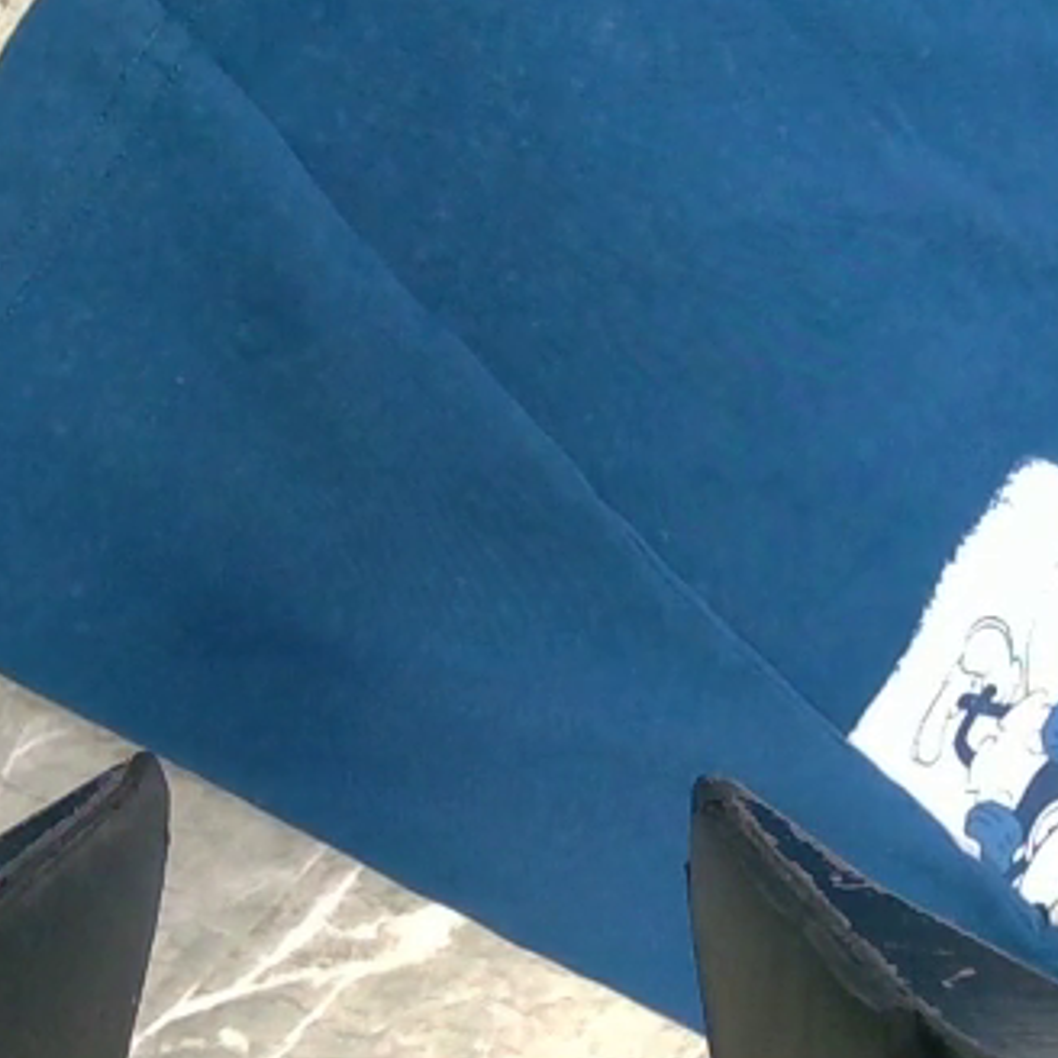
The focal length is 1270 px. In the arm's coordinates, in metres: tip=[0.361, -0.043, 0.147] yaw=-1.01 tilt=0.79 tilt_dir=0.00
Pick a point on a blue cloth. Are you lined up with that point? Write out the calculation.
Blue cloth: pixel (491, 359)
Spot straight below the gripper: (153, 605)
Gap right in the picture ≈ 0.078 m
Gap up in the picture ≈ 0.050 m
Picture right, in the arm's axes = (cos(yaw), sin(yaw)) = (cos(-1.01), sin(-1.01)) = (0.532, -0.847)
Picture up, in the arm's axes = (-sin(yaw), cos(yaw)) = (0.847, 0.532)
Move = gap right · picture right + gap up · picture up = 0.078 · (0.532, -0.847) + 0.050 · (0.847, 0.532) = (0.084, -0.039) m
Target = tip + move = (0.361, -0.043) + (0.084, -0.039) = (0.445, -0.082) m
Length of the move = √(0.084² + (-0.039)²) = 0.093 m
Lined up (within 0.02 m)? 0.093 ≥ 0.02, so no
